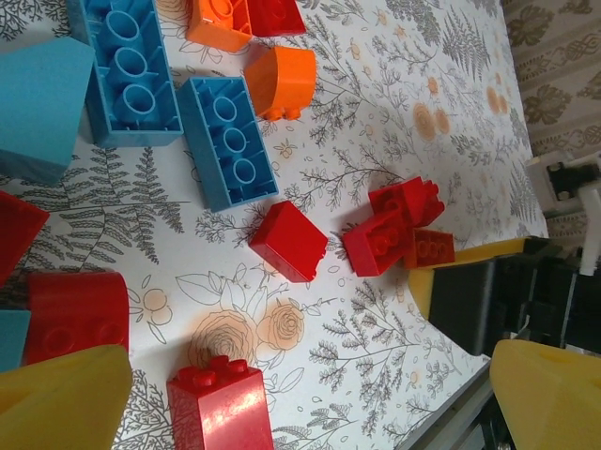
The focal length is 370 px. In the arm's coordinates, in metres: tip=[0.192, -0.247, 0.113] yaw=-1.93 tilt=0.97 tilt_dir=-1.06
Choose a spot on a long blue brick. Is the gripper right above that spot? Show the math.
Long blue brick: pixel (223, 140)
Spot straight below the gripper: (160, 340)
Offset right in the picture ≈ 0.014 m
Offset up in the picture ≈ 0.094 m
Picture right, in the arm's axes = (cos(yaw), sin(yaw)) = (cos(-1.93), sin(-1.93)) = (-0.352, -0.936)
Picture up, in the arm's axes = (-sin(yaw), cos(yaw)) = (0.936, -0.352)
Move = offset right × picture right + offset up × picture up = 0.014 × (-0.352, -0.936) + 0.094 × (0.936, -0.352) = (0.083, -0.046) m
Goal = tip + move = (0.192, -0.247) + (0.083, -0.046) = (0.275, -0.293) m
Distance to move = √(0.083² + (-0.046)²) = 0.095 m
Lined up (within 0.02 m)? 0.095 ≥ 0.02, so no
